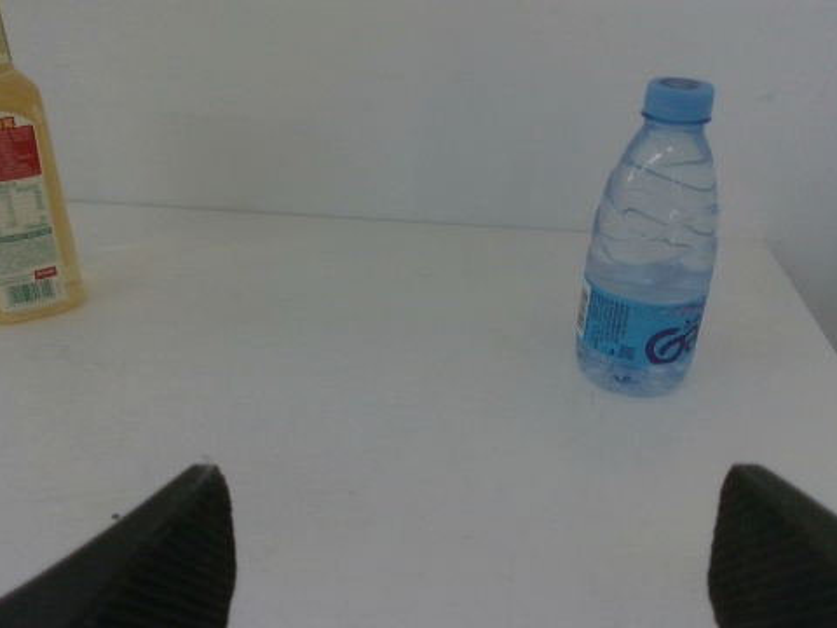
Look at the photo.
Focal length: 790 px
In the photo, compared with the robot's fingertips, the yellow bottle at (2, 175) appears higher.
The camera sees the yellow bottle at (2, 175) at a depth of 434 millimetres.
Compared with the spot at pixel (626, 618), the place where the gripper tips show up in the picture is higher.
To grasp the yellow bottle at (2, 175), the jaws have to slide left.
